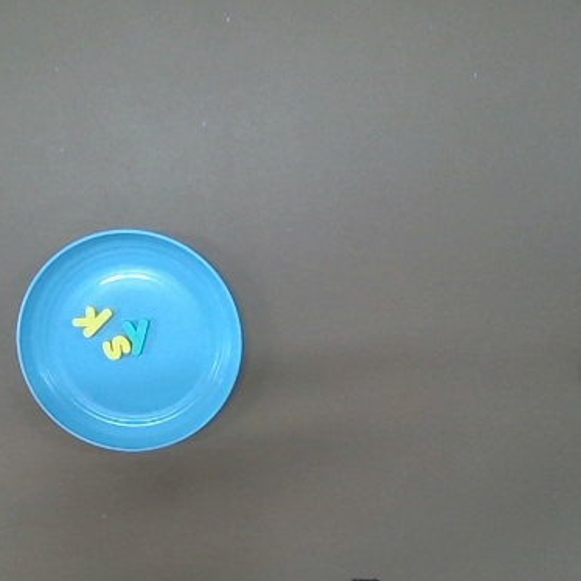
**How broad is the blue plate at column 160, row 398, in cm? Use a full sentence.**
The estimated width of the blue plate at column 160, row 398 is 19.9 centimeters.

